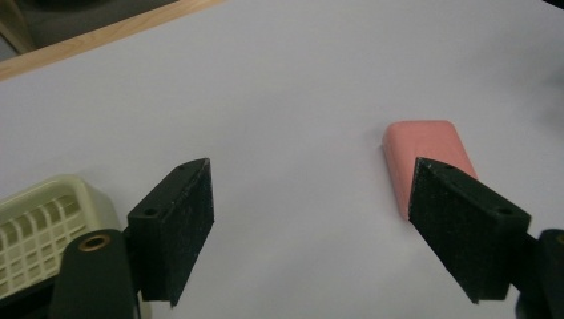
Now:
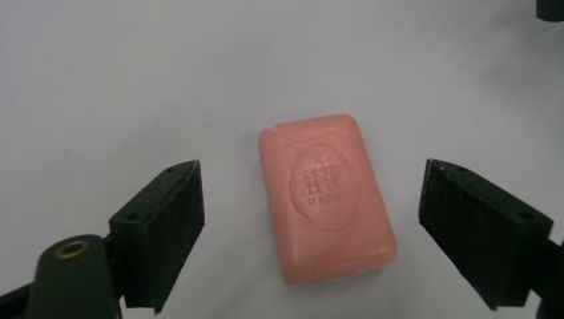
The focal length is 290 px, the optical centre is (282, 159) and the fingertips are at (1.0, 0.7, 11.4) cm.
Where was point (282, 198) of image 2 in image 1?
[406, 169]
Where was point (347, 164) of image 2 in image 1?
[450, 150]
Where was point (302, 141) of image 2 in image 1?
[419, 133]
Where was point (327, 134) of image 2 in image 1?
[436, 131]
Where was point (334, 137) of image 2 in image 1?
[440, 133]
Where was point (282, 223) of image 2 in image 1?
[404, 188]
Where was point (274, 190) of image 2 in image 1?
[400, 163]
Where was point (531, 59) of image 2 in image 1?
out of view
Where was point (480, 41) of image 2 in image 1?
[536, 93]
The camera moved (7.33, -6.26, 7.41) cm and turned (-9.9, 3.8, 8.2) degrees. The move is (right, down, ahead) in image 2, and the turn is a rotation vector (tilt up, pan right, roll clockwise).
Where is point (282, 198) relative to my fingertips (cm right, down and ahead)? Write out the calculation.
Match in image 1: (406, 169)
Lens distortion: small
Corrected for the turn = (406, 169) rotated by (9.9, -3.8, -8.2) degrees = (382, 103)
Disparity in x = 382 - 282 = 100 px
Pixels from centre = 382 - 282 = 100 px
Depth = (focal length × move right - pixels from centre × move ahead) / disparity = (290 × 7.33 - 100 × 7.41) / 100 = (2125.7 - 741) / 100 = 1384.7 / 100 = 13.8 cm
Right of the camera = (x - centre x) × depth / focal length = (282 - 282) × 13.8 / 290 = 0.0 cm
Down from the camera = (y - centre y) × depth / focal length = (198 - 159) × 13.8 / 290 = 1.9 cm
From the fingertips = (right, down, depth) - fingertips = (0.0, 1.9, 13.8) - (1.0, 0.7, 11.4) = (-1.0, 1.2, 2.4) cm
Between the fingers? no
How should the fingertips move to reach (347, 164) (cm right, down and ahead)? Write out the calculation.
Match in image 1: (450, 150)
Lens distortion: small
Corrected for the turn = (450, 150) rotated by (9.9, -3.8, -8.2) degrees = (423, 78)
Disparity in y = 78 - 164 = -86 px
Pixels from centre = 78 - 159 = -81 px
Depth = (focal length × move down - pixels from centre × move ahead) / disparity = (290 × (-6.26) - (-81) × 7.41) / (-86) = (-1815.4 - (-600.21)) / (-86) = -1215.19 / (-86) = 14.1 cm
Right of the camera = (x - centre x) × depth / focal length = (347 - 282) × 14.1 / 290 = 3.2 cm
Down from the camera = (y - centre y) × depth / focal length = (164 - 159) × 14.1 / 290 = 0.2 cm
From the fingertips = (right, down, depth) - fingertips = (3.2, 0.2, 14.1) - (1.0, 0.7, 11.4) = (2.2, -0.5, 2.7) cm
Between the fingers? no
